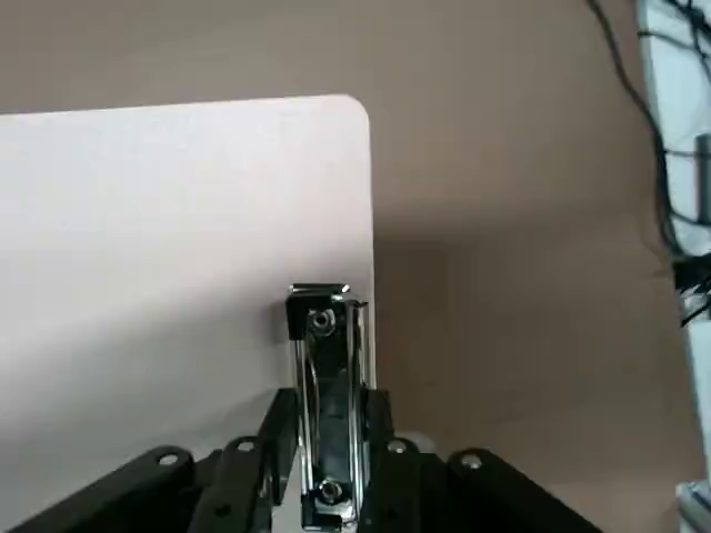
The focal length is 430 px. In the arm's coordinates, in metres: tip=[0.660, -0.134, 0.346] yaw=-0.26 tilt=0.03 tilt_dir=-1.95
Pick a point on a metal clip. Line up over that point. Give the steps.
Metal clip: at (327, 390)
Spot straight below the gripper: (334, 412)
Offset right in the image: about -0.003 m
Offset up in the image: about 0.010 m
Image right, in the arm's axes = (cos(yaw), sin(yaw)) = (cos(-0.26), sin(-0.26)) = (0.966, -0.257)
Image up, in the arm's axes = (-sin(yaw), cos(yaw)) = (0.257, 0.966)
Move = offset right * image right + offset up * image up = -0.003 * (0.966, -0.257) + 0.010 * (0.257, 0.966) = (0.000, 0.010) m
New position = tip + move = (0.660, -0.134) + (0.000, 0.010) = (0.660, -0.124) m
Length of the move = sqrt(0.000^2 + 0.010^2) = 0.010 m
Lined up to begin with (within 0.02 m)? 0.010 < 0.02, so yes
